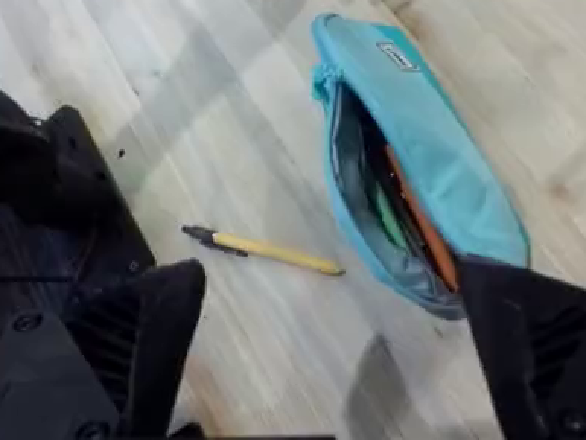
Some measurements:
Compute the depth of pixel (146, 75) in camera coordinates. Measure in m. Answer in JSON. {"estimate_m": 0.546}
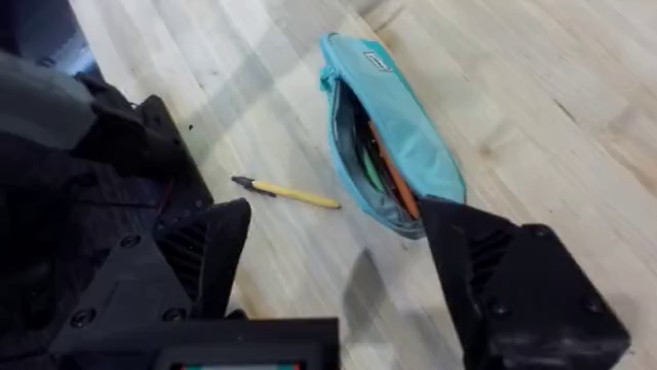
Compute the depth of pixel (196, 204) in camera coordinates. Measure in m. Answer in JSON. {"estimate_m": 0.478}
